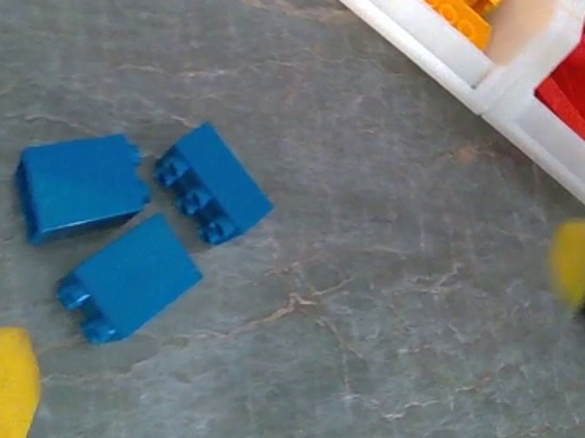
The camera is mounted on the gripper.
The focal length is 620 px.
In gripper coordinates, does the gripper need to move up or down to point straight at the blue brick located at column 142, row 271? down
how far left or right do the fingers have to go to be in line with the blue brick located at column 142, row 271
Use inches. left by 2.8
